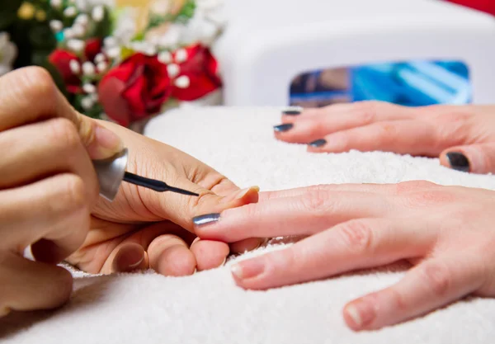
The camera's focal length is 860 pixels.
For this image, determine the depth of the nail polish brush near (120,175).
Answer: 340 mm
